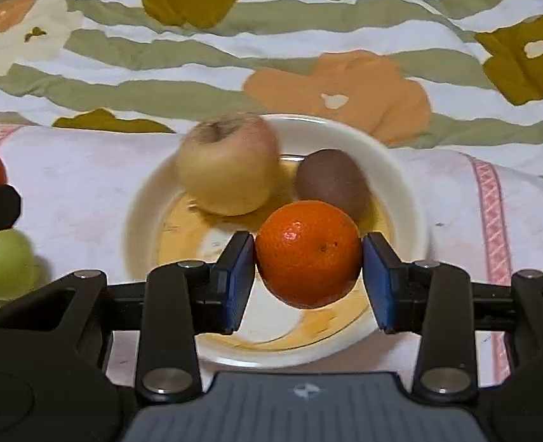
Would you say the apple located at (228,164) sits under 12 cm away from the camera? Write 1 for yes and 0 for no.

0

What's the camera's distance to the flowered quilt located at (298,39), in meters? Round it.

Somewhere near 0.78 m.

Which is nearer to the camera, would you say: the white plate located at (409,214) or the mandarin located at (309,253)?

It's the mandarin.

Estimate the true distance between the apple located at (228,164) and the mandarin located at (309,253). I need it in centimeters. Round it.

It's about 18 cm.

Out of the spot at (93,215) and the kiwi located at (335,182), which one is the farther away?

The spot at (93,215) is farther.

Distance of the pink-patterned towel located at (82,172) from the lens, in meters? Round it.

Somewhere near 0.40 m.

